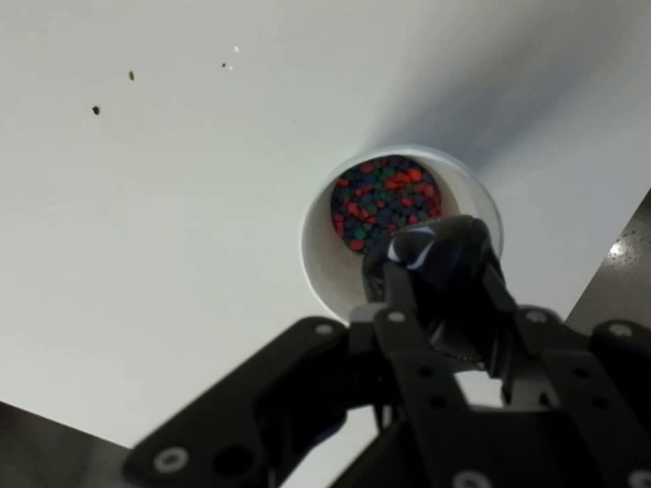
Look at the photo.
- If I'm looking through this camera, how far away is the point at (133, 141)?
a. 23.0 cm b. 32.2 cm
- b
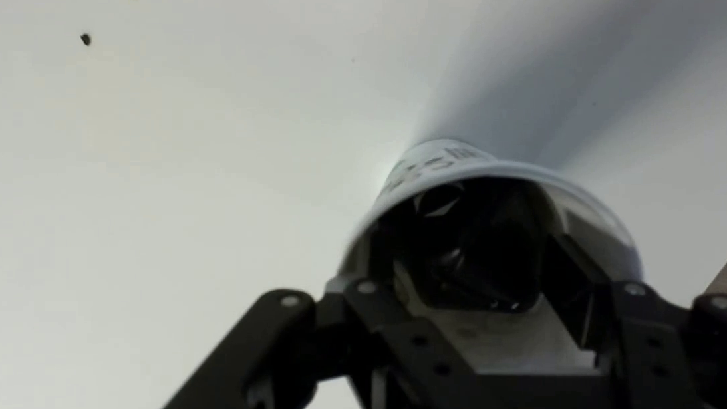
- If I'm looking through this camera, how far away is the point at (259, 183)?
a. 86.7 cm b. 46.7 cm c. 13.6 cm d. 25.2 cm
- d
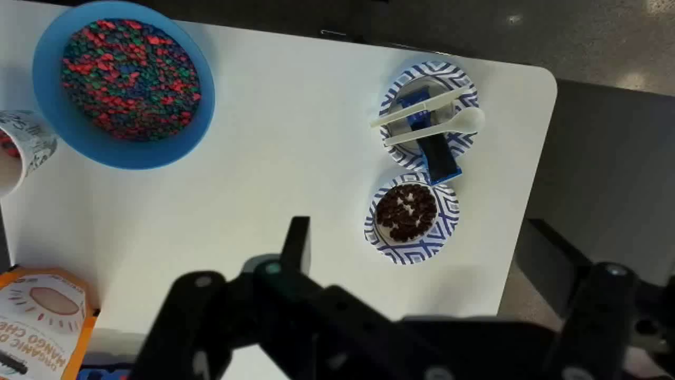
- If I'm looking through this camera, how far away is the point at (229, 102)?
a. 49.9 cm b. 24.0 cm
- a
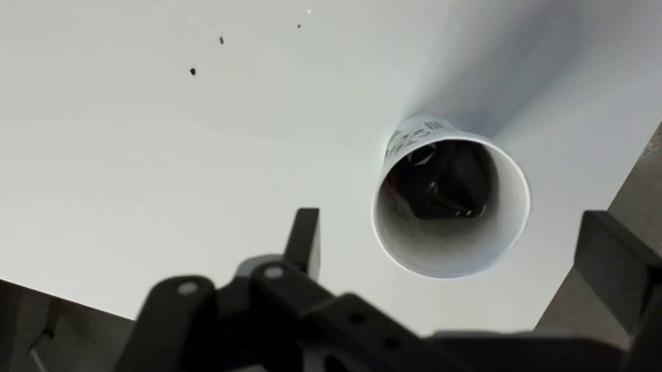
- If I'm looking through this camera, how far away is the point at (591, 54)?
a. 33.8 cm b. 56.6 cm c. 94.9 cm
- a
